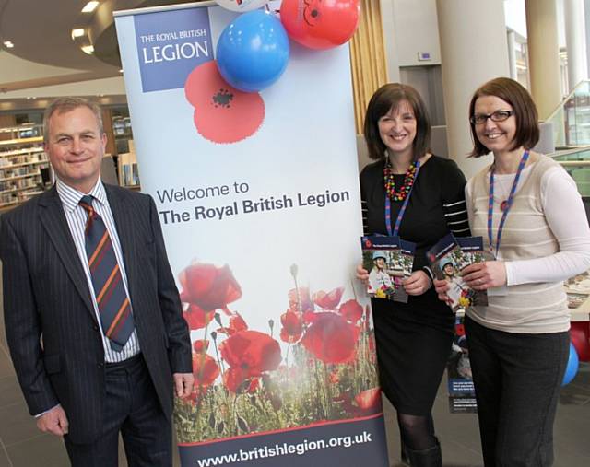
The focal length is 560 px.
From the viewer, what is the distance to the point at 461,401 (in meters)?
2.78

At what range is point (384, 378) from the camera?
2377 mm

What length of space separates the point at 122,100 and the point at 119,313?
21862mm

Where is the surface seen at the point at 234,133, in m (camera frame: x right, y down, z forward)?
(-0.24, -0.40, 2.23)

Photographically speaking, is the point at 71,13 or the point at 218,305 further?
the point at 71,13

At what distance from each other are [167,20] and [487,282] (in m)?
1.52

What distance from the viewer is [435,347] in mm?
2244

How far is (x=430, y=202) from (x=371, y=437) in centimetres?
105

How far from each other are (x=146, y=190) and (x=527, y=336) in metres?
1.51

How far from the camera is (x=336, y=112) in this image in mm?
2238

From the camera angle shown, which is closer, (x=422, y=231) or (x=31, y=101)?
(x=422, y=231)

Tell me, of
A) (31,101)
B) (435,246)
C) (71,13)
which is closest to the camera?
(435,246)

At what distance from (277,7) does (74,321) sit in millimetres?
1358

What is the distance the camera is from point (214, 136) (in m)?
2.22

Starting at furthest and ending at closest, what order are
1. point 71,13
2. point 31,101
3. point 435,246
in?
point 31,101
point 71,13
point 435,246

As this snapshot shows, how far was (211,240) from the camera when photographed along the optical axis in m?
2.27

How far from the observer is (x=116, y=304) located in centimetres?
178

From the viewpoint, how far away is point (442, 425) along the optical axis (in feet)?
10.9

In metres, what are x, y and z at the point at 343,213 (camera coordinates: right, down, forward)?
(0.20, -0.08, 2.29)

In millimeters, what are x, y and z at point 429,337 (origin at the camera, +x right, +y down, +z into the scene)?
(534, 415, 2238)

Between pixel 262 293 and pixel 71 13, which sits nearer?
pixel 262 293

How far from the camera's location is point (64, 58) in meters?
15.2

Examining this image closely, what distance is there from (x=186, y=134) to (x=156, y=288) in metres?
0.66
